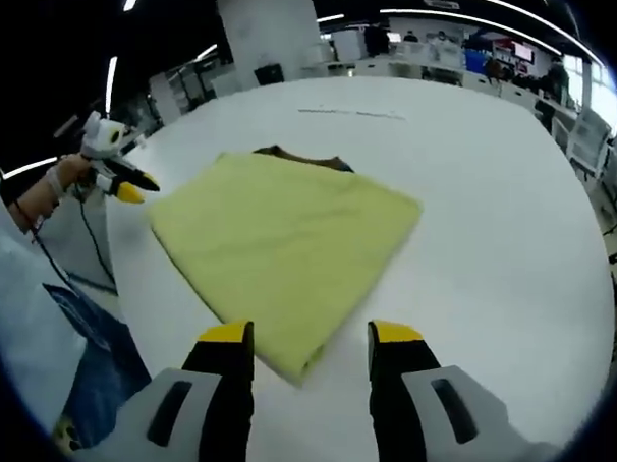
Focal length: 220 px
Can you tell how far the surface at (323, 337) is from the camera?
Looks like 13.7 centimeters.
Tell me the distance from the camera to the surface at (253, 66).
243.0 centimeters from the camera.
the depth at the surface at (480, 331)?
Its depth is about 10.8 centimeters.
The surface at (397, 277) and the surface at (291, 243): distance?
~10.2 centimeters
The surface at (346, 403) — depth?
Its depth is about 10.4 centimeters.
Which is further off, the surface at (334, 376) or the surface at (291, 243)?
I'd go with the surface at (291, 243).
